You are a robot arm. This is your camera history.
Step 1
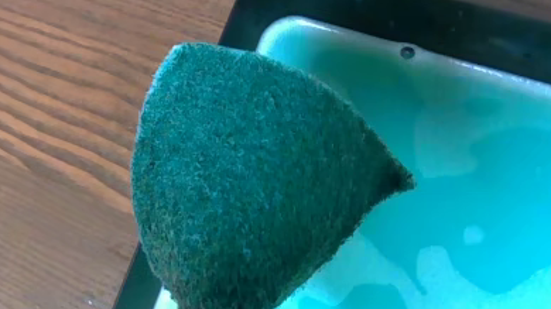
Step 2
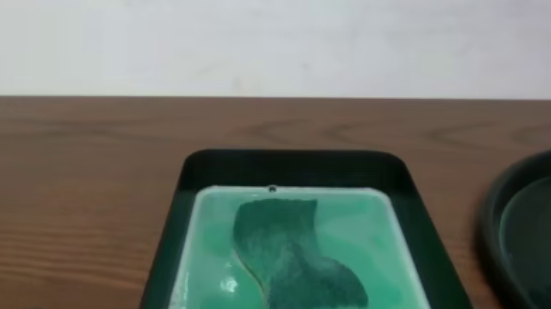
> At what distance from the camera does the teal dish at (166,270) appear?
12.6 inches.
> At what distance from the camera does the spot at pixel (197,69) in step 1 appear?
3.3 inches.
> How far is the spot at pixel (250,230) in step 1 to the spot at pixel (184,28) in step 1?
7.7 inches.
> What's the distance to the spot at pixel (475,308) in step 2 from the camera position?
12.6 inches.
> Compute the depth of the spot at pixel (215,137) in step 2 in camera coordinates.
20.3 inches.
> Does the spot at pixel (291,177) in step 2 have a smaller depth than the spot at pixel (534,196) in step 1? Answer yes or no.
No.
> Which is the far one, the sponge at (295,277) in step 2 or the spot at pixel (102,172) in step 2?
The spot at pixel (102,172) in step 2.
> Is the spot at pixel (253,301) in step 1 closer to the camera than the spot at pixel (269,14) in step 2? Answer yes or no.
Yes.
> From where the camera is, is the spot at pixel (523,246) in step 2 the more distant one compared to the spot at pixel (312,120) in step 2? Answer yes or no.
No.
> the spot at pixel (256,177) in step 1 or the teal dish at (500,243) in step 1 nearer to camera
The spot at pixel (256,177) in step 1.
